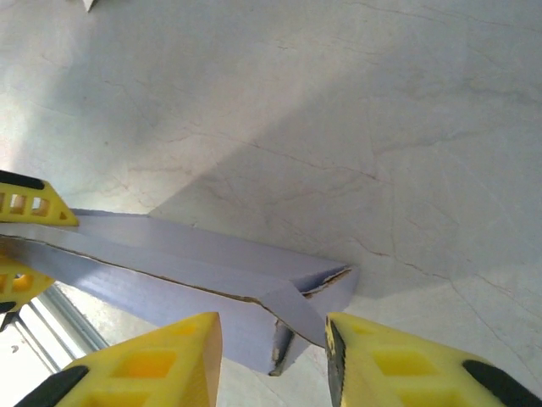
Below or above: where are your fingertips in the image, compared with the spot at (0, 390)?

above

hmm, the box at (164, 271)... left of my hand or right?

left

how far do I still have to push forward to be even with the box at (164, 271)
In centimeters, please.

3.1 centimeters

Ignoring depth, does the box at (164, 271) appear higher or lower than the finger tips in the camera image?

higher

